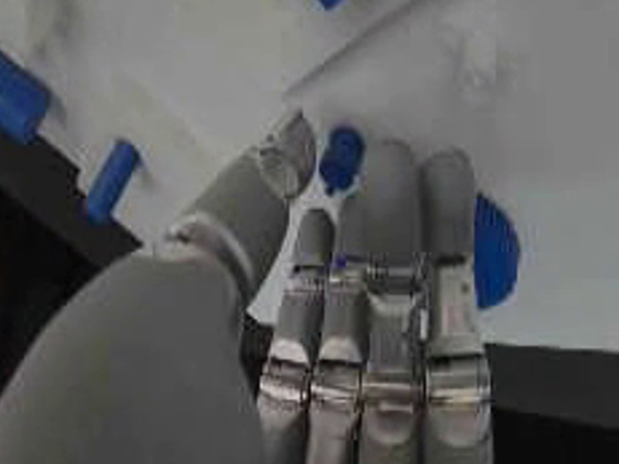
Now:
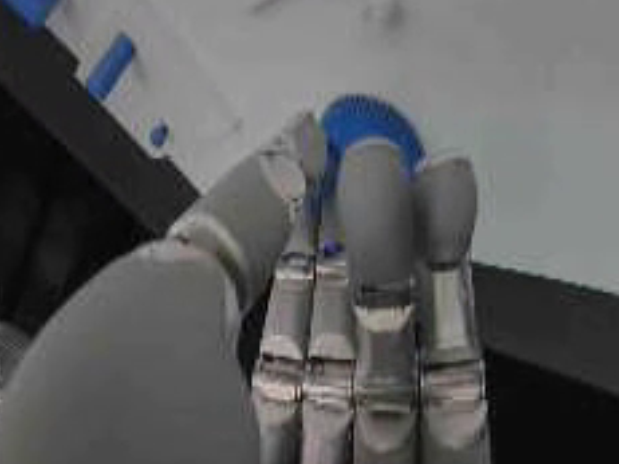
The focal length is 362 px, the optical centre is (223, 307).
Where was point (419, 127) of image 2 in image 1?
[511, 215]
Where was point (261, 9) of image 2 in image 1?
[298, 89]
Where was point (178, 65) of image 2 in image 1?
[192, 170]
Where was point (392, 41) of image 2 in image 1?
[483, 115]
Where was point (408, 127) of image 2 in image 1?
[499, 217]
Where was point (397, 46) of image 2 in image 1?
[491, 119]
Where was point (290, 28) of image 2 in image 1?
[339, 109]
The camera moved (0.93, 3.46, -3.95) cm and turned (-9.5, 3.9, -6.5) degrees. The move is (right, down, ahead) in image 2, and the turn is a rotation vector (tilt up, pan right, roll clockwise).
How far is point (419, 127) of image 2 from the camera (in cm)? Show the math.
Same point in image 1: (511, 215)
Lens distortion: too large to triangulate
Estimated depth ≈ 14.7 cm
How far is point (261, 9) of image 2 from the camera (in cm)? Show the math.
Same point in image 1: (298, 89)
Lens distortion: too large to triangulate
Estimated depth ≈ 14.9 cm
